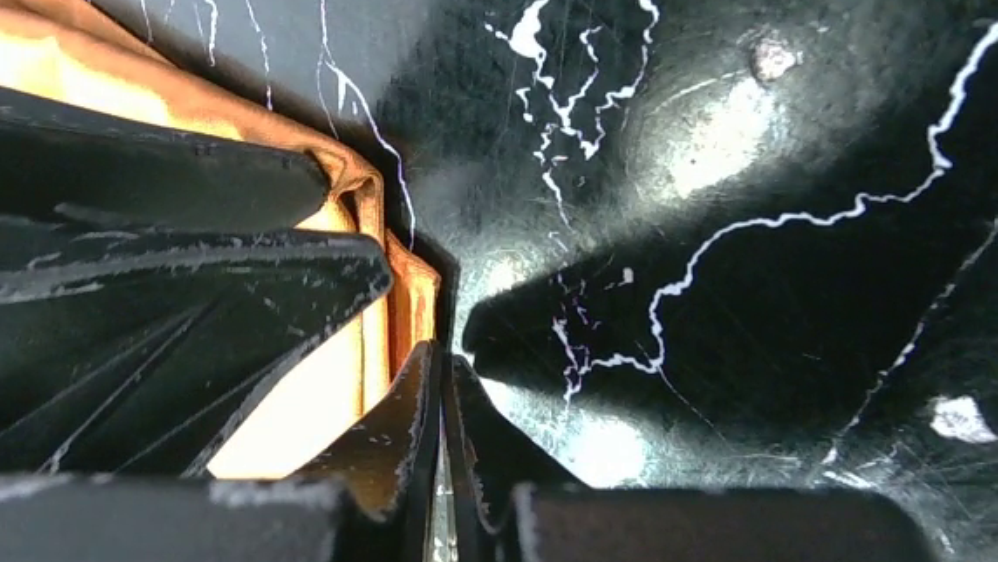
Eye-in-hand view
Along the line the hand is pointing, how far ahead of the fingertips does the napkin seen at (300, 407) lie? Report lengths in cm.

roughly 1.8 cm

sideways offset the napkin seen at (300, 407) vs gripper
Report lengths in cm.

left by 4.1 cm

